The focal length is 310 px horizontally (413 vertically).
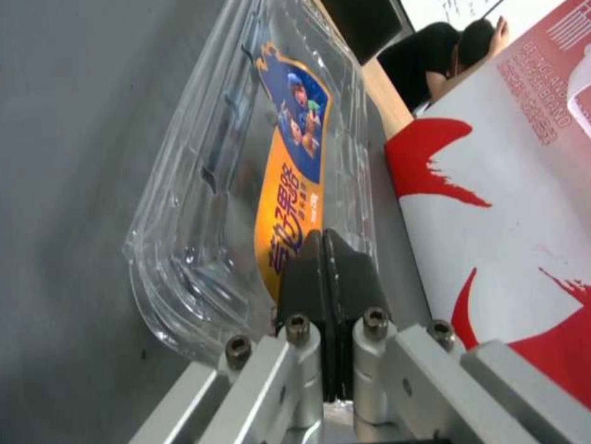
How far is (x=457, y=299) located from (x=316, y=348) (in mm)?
250

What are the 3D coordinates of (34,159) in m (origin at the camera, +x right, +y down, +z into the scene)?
(-0.080, -0.015, 0.093)

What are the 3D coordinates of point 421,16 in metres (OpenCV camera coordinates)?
(1.119, -1.373, 2.694)

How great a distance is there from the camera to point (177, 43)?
0.543 feet

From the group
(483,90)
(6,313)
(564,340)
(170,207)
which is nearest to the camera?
(6,313)

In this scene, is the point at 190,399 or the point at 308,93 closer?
the point at 190,399

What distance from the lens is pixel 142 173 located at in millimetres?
120

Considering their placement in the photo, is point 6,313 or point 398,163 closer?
point 6,313

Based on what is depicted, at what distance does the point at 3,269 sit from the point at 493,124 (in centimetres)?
36.4

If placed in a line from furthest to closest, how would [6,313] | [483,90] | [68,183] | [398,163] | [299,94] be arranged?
[398,163], [483,90], [299,94], [68,183], [6,313]

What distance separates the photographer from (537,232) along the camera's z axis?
253mm

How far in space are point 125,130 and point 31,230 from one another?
46 millimetres

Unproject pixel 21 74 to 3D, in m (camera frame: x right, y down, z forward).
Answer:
(-0.090, -0.036, 0.099)

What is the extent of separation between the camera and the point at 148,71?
0.465ft

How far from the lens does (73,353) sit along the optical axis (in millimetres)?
84

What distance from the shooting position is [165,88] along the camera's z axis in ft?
0.48

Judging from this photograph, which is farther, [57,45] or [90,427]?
[57,45]

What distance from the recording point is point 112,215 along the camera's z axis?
10.5cm

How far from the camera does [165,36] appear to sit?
0.16 meters

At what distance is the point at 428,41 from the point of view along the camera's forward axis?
1.61m

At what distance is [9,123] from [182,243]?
61mm

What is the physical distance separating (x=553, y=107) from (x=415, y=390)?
29.3cm

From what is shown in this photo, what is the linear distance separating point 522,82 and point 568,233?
123 mm
